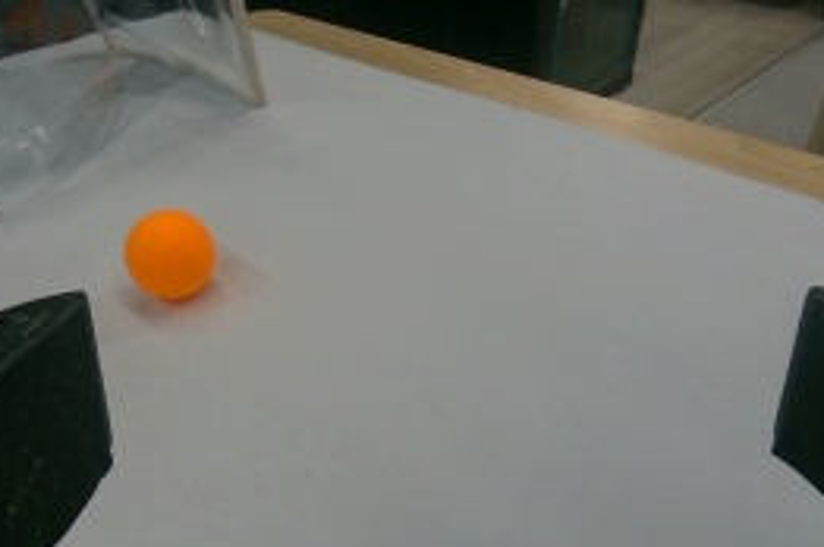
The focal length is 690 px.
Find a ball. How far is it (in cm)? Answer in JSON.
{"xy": [168, 253], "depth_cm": 29.9}
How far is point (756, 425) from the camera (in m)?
0.25
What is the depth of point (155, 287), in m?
0.30
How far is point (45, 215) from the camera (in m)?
0.38
